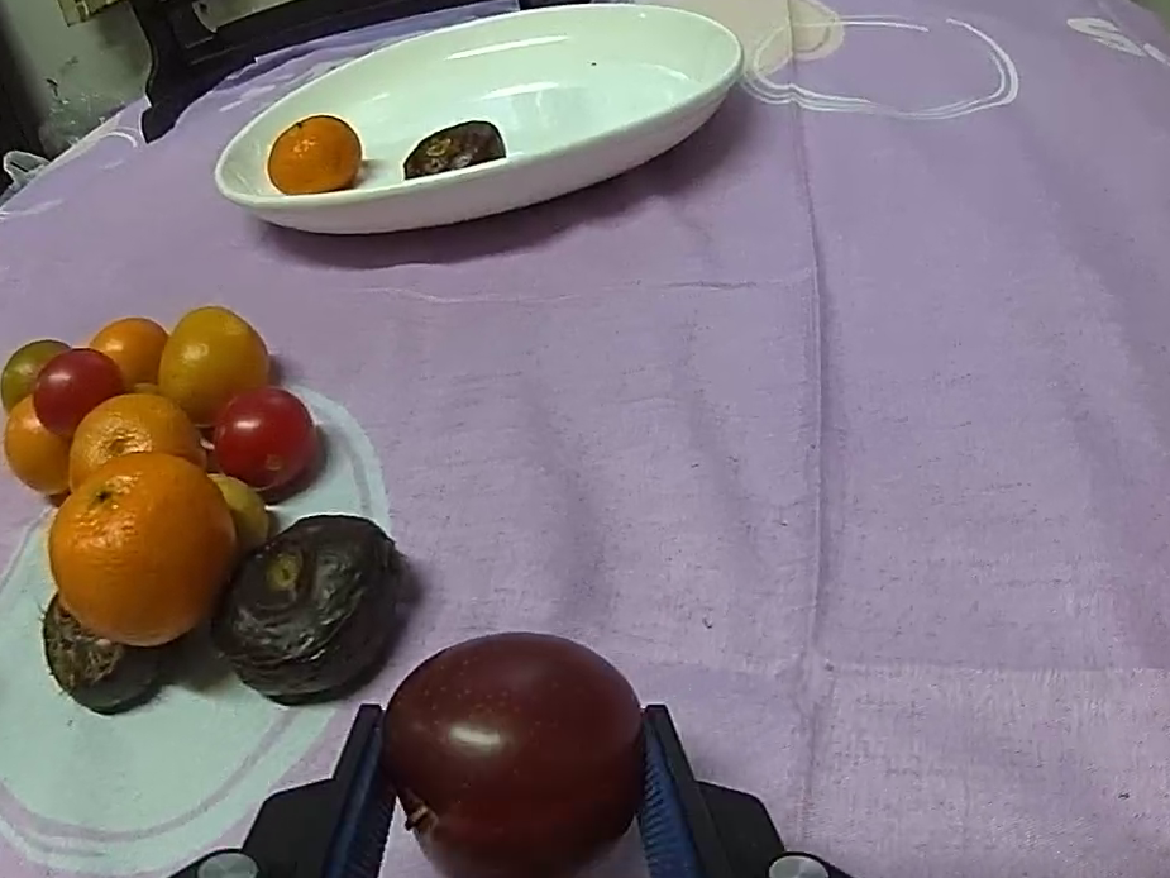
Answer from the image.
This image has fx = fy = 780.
From this photo, how wide is the dark wrinkled fruit near (310, 612)?
a: 0.079 m
b: 0.045 m
Answer: b
In this image, which is closer: the white oval plate or the big orange near (134, 424)?
a: the white oval plate
b: the big orange
Answer: b
Please tell me the depth of the dark wrinkled fruit near (310, 612) as seen from the camera.
a: 0.160 m
b: 0.079 m
c: 0.112 m
d: 0.229 m
Answer: a
